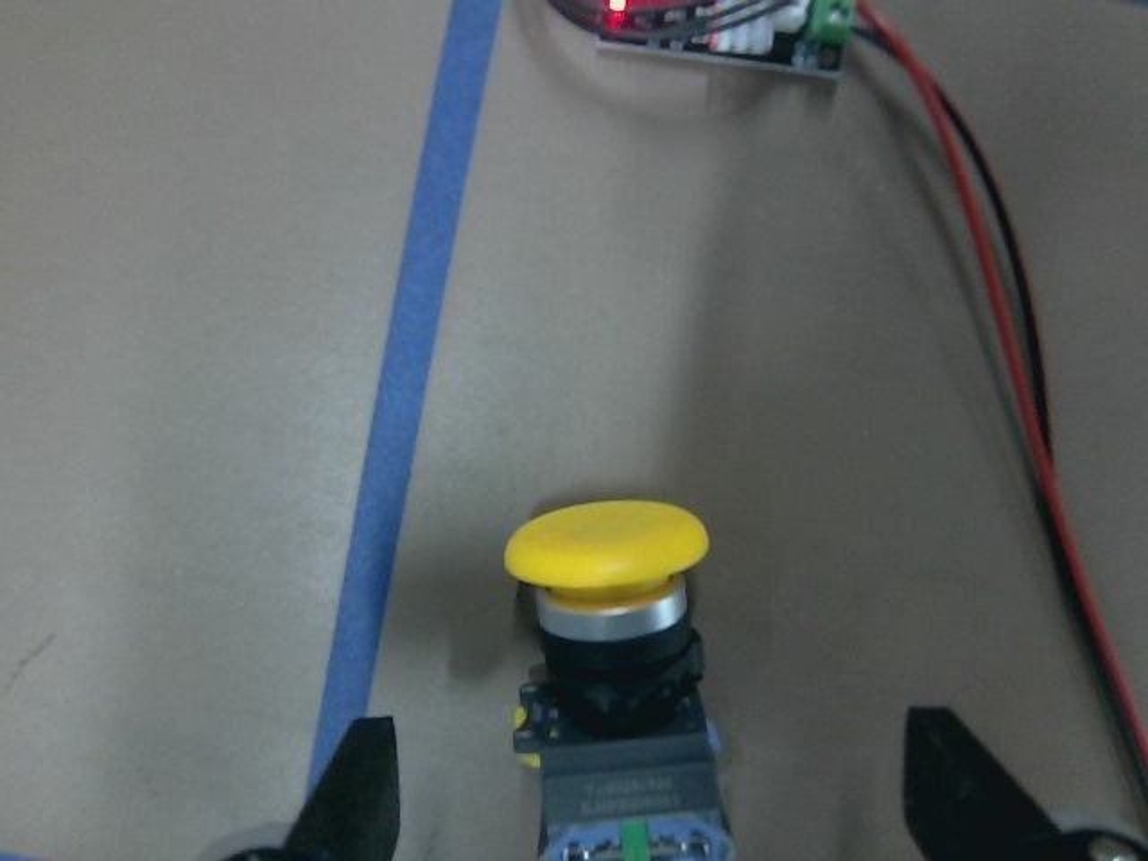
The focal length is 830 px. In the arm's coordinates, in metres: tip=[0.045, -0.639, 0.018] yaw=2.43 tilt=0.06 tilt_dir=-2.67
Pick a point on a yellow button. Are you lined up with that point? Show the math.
Yellow button: pixel (623, 546)
Where the gripper would land: (643, 732)
Offset right in the picture ≈ -0.004 m
Offset up in the picture ≈ 0.038 m
Picture right, in the arm's axes = (cos(yaw), sin(yaw)) = (cos(2.43), sin(2.43)) = (-0.757, 0.653)
Picture up, in the arm's axes = (-sin(yaw), cos(yaw)) = (-0.653, -0.757)
Move = offset right · picture right + offset up · picture up = -0.004 · (-0.757, 0.653) + 0.038 · (-0.653, -0.757) = (-0.022, -0.031) m
Goal = tip + move = (0.045, -0.639) + (-0.022, -0.031) = (0.023, -0.670) m
Length of the move = √((-0.022)² + (-0.031)²) = 0.038 m
Lined up (within 0.02 m)? 0.038 ≥ 0.02, so no
